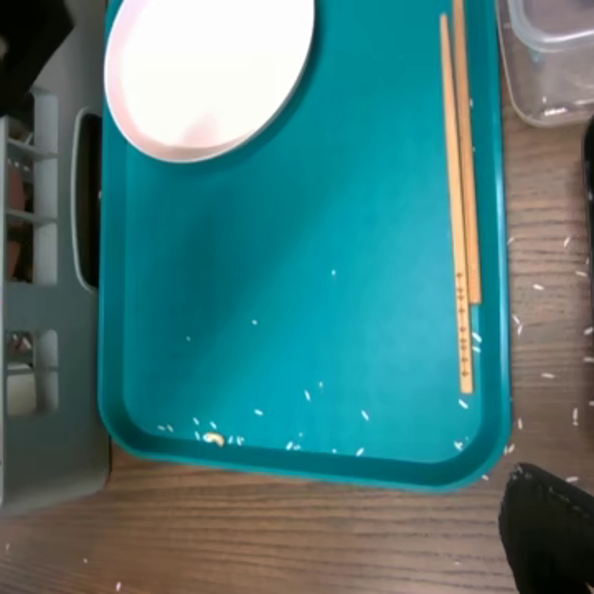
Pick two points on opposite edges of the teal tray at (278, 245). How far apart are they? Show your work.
Physical size: about 28.1 cm
Edge pixels: (305, 75), (305, 476)
Apparent size = 476 - 75 = 401 px
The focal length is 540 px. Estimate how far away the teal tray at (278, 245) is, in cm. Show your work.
Depth = focal length * physical size / apparent size = 540 * 28.1 / 401 = 37.8 cm
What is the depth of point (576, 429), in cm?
29.9
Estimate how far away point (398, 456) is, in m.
0.340
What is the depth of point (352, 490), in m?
0.355
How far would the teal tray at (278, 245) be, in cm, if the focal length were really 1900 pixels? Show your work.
Depth = focal length * physical size / apparent size = 1900 * 28.1 / 401 = 133.1 cm
